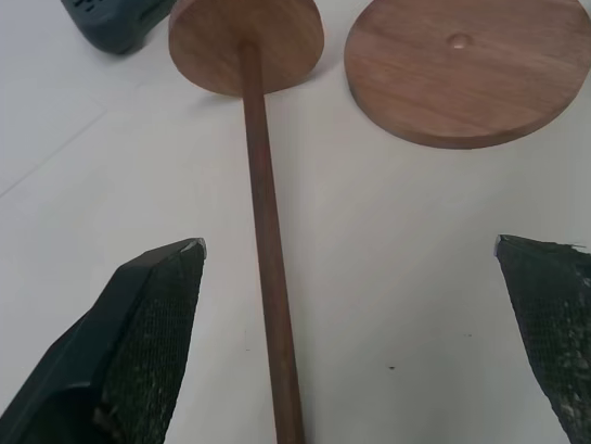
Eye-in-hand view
Pixel column 295, row 293 is how far from the camera? Answer in a sentence. Answer: Relative to the camera, pixel column 295, row 293 sits at a depth of 21.6 cm.
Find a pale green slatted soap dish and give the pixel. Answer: There isn't a pale green slatted soap dish in this view.
Find the rod. Give the pixel, then the depth in centimetres. Answer: column 260, row 168, 22.1 cm
From the camera, how far is pixel column 313, row 198? Answer in a sentence. Answer: The camera is separated from pixel column 313, row 198 by 23.7 cm.
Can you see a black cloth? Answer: Nope
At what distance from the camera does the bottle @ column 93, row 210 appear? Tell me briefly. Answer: I don't see any bottle in this image.
